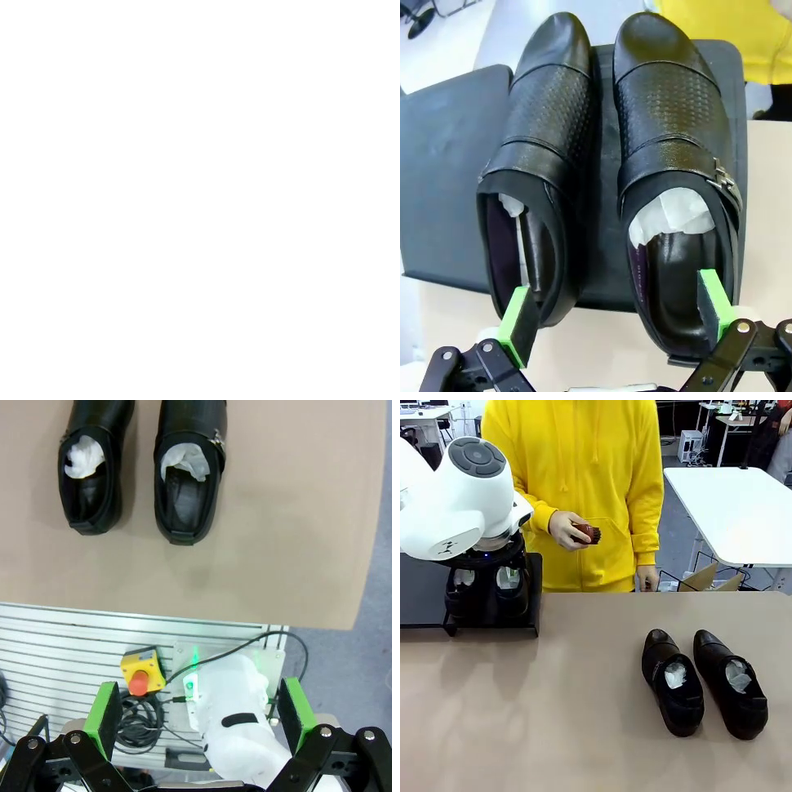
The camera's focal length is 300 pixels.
The point at column 718, row 75 sits 23 cm from the camera.
The distance from the camera to the buckled shoe near column 675, row 156 is 16 cm.
A string stretched from the point at column 496, row 86 to the buckled shoe near column 675, row 156 would measure 22 cm.
The camera is separated from the point at column 587, row 274 by 28 cm.
Seen from the camera, the point at column 558, row 365 lies at a depth of 34 cm.
